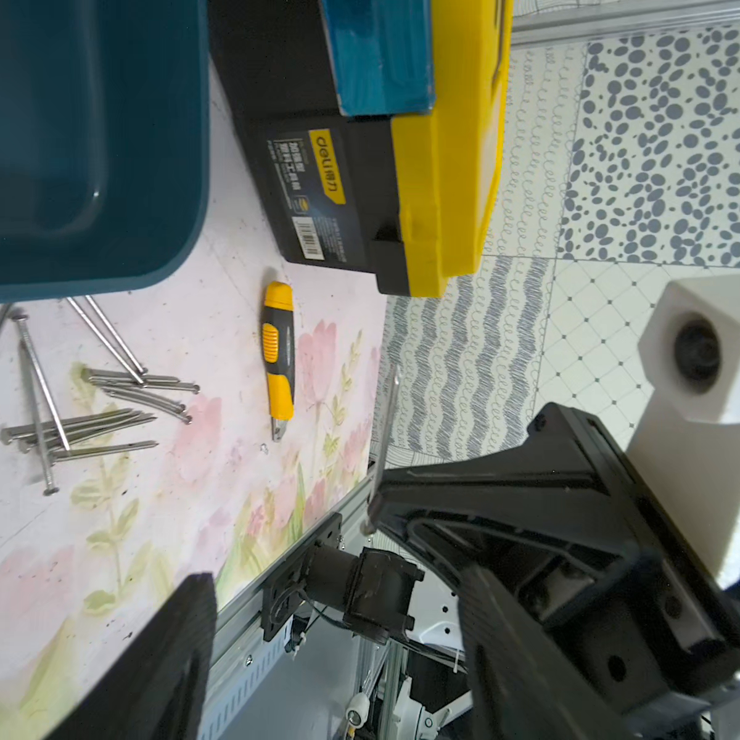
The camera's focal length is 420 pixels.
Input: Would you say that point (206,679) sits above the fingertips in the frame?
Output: No.
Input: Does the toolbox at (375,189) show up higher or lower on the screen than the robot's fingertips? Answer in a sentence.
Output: In the picture, the toolbox at (375,189) appears higher than the robot's fingertips.
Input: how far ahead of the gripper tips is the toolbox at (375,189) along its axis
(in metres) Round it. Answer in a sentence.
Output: The remaining forward travel before the fingers are even with the toolbox at (375,189) is 0.25 m.
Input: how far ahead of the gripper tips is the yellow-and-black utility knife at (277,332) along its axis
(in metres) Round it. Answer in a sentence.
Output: The remaining forward travel before the fingers are even with the yellow-and-black utility knife at (277,332) is 0.29 m.
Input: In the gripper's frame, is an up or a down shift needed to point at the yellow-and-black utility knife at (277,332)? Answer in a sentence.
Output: To aim directly at the yellow-and-black utility knife at (277,332), the end effector must shift, in its own frame, down.
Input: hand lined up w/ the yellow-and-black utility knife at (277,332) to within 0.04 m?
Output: no
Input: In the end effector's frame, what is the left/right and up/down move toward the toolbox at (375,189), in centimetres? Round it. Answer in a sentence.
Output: To line the gripper up with the toolbox at (375,189) in its own frame, it should move 3 cm to the right and 6 cm up.
